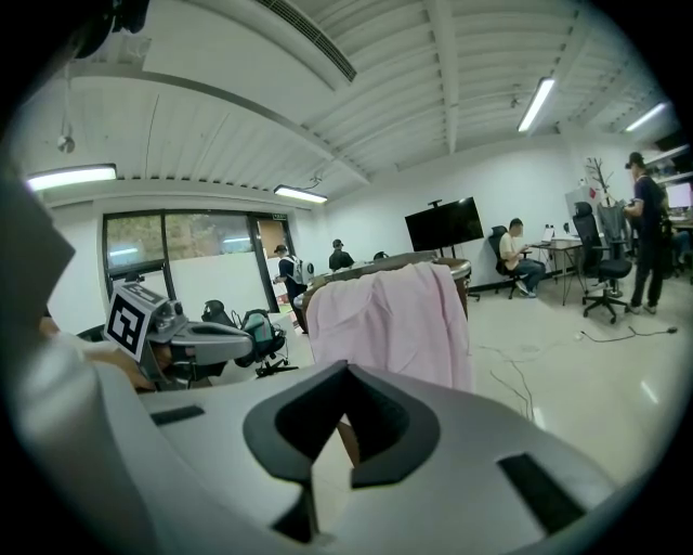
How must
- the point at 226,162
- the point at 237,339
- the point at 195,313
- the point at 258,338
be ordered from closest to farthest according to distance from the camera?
the point at 237,339 < the point at 258,338 < the point at 226,162 < the point at 195,313

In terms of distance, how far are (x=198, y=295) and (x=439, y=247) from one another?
416.0cm

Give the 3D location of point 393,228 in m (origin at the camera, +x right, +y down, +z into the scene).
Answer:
(1.036, -1.003, 3.312)

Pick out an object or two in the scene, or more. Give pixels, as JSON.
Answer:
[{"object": "garment", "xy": [395, 326]}]

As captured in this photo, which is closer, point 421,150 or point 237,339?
point 237,339

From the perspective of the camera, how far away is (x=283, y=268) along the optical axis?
281.3 cm

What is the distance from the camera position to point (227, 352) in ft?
0.509

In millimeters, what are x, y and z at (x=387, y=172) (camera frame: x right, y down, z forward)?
(913, -2207, 3124)

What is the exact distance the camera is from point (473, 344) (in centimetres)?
140.5

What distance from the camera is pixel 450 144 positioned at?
2.107 m

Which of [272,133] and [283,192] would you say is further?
[283,192]

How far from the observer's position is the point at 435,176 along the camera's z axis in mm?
2672

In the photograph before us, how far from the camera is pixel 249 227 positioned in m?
3.067

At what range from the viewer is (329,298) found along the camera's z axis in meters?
0.303

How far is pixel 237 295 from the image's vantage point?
2.729m

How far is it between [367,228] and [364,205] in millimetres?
529

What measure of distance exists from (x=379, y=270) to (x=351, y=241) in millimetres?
3363

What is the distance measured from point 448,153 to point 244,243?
4.432m
